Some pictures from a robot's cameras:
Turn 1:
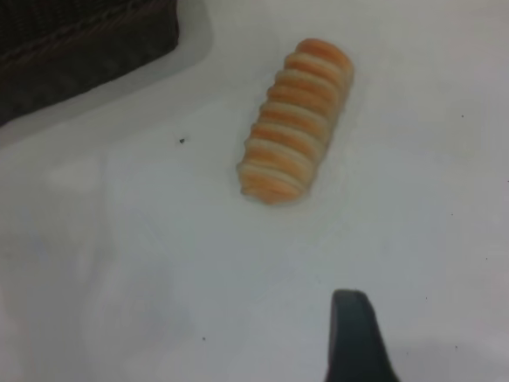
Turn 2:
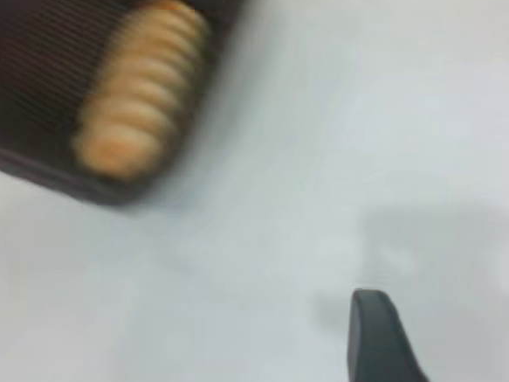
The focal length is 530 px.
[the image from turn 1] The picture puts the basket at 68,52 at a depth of 42.8 cm.
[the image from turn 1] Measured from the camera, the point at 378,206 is 44.0 cm away.
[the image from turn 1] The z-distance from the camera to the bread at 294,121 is 42.7 cm.
